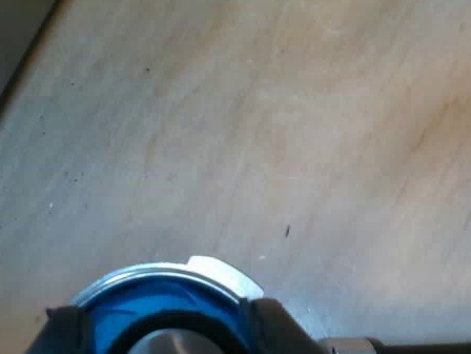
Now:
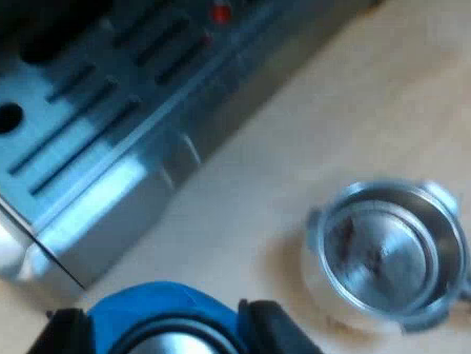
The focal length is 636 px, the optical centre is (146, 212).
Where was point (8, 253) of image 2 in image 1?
out of view
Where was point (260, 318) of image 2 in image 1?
on the gripper
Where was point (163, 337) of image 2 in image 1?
moved
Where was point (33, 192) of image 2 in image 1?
out of view
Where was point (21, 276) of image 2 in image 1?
out of view
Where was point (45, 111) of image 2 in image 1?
out of view
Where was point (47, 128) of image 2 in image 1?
out of view
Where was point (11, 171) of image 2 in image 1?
out of view
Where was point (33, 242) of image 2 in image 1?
out of view
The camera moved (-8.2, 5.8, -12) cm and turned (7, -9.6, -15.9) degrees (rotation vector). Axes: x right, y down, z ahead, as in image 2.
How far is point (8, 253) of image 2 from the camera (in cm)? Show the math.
In image 1: out of view, so can't triangulate
Depth ~ 27.9 cm
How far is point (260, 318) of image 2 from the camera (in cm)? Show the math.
In image 1: it moves with the camera, so can't triangulate
Depth ~ 10.7 cm
